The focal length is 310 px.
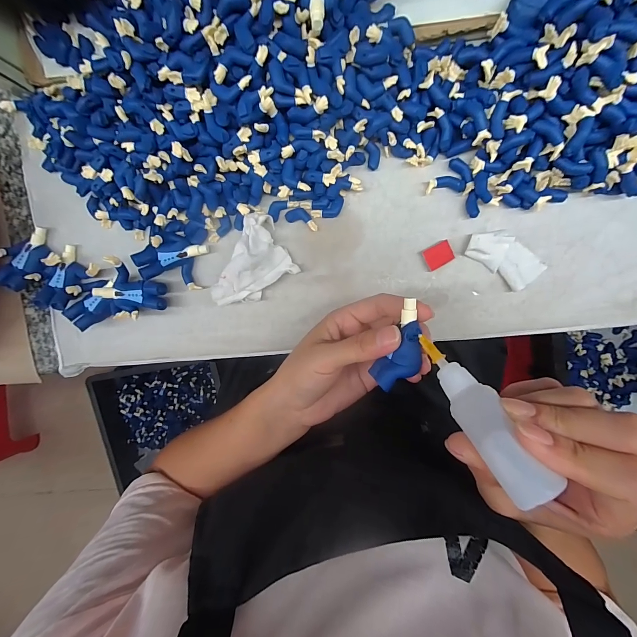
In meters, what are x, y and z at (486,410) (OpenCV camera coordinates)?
(0.077, 0.042, 0.143)

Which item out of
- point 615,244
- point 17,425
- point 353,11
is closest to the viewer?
point 353,11

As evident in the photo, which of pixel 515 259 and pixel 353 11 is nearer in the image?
pixel 353 11

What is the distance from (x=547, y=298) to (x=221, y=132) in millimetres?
278

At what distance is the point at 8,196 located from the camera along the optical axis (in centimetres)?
27.4

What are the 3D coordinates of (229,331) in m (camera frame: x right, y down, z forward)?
(-0.079, 0.011, 0.280)

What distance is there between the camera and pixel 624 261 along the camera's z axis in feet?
0.82

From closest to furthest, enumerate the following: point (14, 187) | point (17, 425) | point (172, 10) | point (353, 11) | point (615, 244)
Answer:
point (172, 10), point (353, 11), point (615, 244), point (14, 187), point (17, 425)

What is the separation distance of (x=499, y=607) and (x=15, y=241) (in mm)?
461

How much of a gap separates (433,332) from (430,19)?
0.23 m

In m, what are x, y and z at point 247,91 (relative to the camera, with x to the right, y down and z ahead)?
(-0.047, -0.152, 0.209)

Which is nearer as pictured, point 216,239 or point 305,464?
point 305,464

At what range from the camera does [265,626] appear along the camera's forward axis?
167 millimetres

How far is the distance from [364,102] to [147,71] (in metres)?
0.15

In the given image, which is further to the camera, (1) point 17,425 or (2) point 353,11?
(1) point 17,425

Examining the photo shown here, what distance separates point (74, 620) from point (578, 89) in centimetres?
43.1

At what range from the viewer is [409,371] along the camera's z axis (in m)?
0.19

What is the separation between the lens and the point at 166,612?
16.4 centimetres

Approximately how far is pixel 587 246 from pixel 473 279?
8.9 centimetres

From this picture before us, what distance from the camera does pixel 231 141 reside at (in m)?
0.22

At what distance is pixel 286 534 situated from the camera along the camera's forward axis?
0.618ft

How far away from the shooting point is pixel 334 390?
0.23 m

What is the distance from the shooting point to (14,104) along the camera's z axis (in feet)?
0.84
